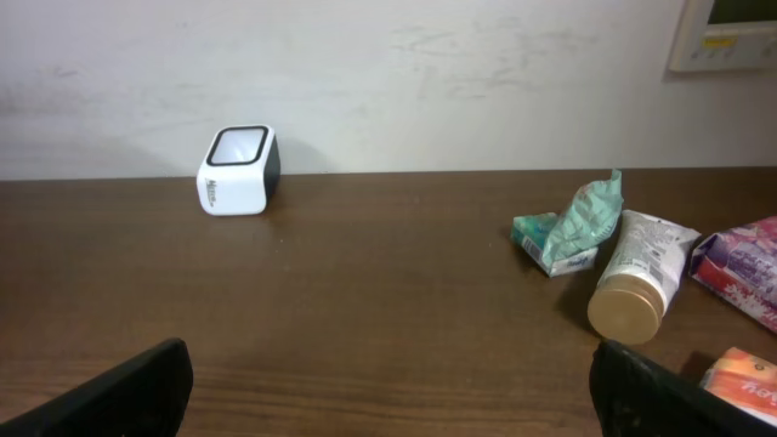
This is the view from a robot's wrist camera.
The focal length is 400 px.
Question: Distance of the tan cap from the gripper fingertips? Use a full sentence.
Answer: Measured from the fingertips, the tan cap is 27.0 centimetres away.

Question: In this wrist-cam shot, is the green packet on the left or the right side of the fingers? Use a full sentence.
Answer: For alignment with the green packet, the direction of travel is right.

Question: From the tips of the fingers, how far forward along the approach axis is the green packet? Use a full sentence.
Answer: Depth-wise, along the approach, the green packet lies in front of the fingers by 24.9 centimetres.

